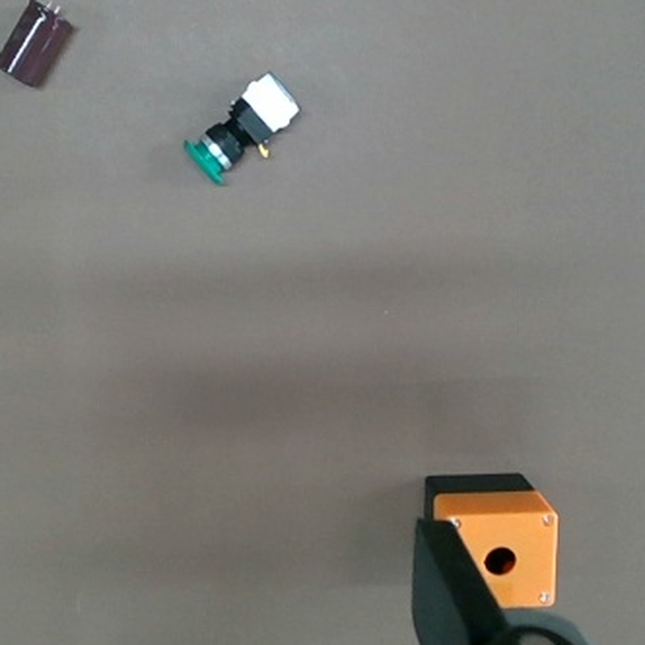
For the dark purple cylinder located at (35, 43), the width is 3.4 cm.
The physical length of the dark purple cylinder located at (35, 43) comes to roughly 5.6 cm.
The 3D distance between the dark purple cylinder located at (35, 43) and the green button located at (241, 129) comes to 14.8 cm.
